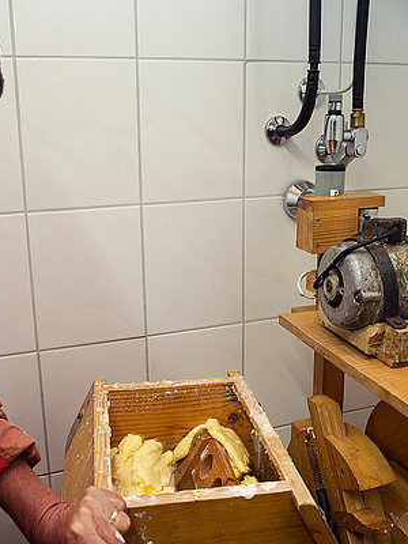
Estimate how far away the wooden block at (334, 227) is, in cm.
107.0
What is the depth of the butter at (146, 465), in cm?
91.5
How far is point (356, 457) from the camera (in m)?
0.94
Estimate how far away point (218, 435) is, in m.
0.95
